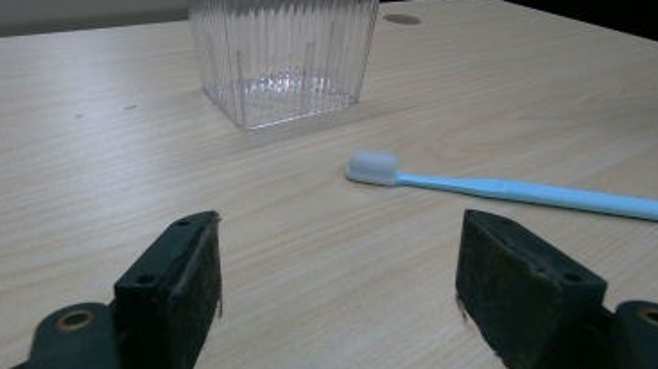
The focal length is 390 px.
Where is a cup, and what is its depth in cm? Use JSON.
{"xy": [282, 42], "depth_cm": 22.7}
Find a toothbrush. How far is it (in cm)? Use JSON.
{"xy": [372, 169], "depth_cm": 21.5}
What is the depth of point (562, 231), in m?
0.196
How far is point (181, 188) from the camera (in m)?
0.205
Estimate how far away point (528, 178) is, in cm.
23.1
